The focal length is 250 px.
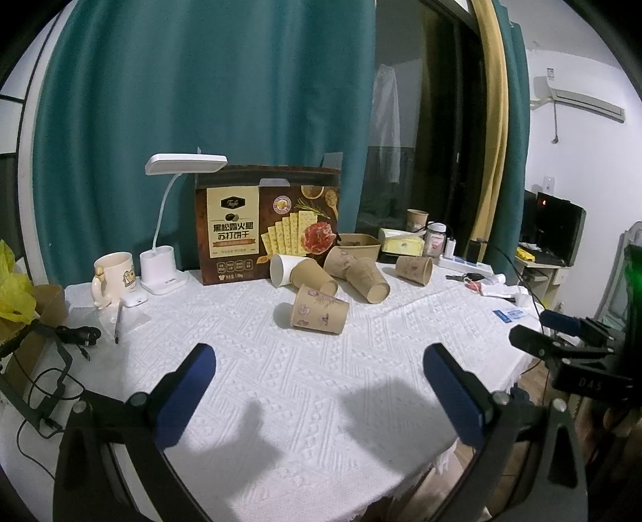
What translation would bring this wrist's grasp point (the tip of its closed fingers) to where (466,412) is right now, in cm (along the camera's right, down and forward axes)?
(5.2, 1.4, -6.6)

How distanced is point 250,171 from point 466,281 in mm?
620

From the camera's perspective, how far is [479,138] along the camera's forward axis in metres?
0.91

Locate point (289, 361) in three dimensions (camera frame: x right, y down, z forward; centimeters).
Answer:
(-4.2, 12.4, 33.4)

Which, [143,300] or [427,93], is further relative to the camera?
[427,93]

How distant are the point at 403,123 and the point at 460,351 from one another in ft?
4.74

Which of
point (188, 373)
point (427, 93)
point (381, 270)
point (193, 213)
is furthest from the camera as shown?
point (427, 93)

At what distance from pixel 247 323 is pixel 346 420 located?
237 mm

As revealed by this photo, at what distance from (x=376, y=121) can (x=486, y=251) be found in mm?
1092

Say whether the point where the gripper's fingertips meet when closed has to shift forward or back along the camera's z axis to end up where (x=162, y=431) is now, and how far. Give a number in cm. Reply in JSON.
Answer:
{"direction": "back", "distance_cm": 7.4}

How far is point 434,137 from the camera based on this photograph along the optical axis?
1.12 m

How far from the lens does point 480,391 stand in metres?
0.07

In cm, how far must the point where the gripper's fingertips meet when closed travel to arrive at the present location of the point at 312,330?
28.0

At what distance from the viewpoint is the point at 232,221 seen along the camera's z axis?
1.588 ft

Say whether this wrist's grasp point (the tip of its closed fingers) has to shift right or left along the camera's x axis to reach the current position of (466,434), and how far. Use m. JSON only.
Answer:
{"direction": "right", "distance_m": 0.052}

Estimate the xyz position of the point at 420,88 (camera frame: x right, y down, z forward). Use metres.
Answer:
(0.617, -1.121, 1.079)

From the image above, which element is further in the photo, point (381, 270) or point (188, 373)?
point (381, 270)

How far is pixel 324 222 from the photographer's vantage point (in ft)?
1.90

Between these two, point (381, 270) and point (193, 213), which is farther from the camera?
point (381, 270)

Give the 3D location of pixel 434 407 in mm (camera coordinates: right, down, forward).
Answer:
(151, 174, 261)

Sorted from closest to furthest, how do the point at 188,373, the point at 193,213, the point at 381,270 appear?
the point at 188,373, the point at 193,213, the point at 381,270

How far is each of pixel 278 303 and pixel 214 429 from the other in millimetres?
287

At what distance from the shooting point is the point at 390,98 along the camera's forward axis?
1280mm

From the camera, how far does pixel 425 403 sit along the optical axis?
26.8cm

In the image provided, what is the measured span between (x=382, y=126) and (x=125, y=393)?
177.1cm

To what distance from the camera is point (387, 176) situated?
4.816ft

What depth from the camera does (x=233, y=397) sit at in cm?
26.2
